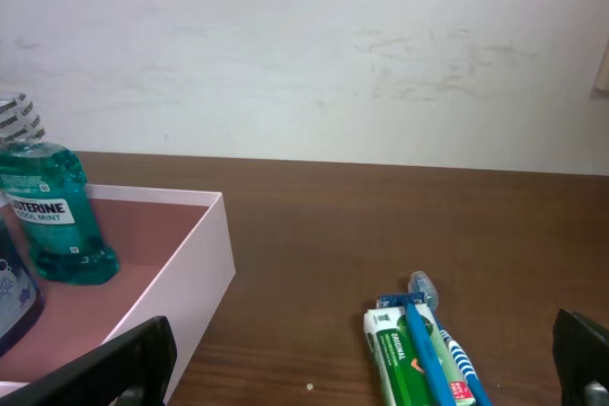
To close the gap between the teal mouthwash bottle at pixel (38, 174) and the blue toothbrush at pixel (422, 285) by moving only the blue toothbrush at pixel (422, 285), which way should the arm slide it in the image, right or left? Answer: left
To tow the blue toothbrush at pixel (422, 285) toward the nearer side edge of the picture, do you pull it right? Answer: yes
Suppose the photo fades out column by column, beginning on the left. Is the teal mouthwash bottle at pixel (38, 174) gone before the middle of the picture? Answer: yes
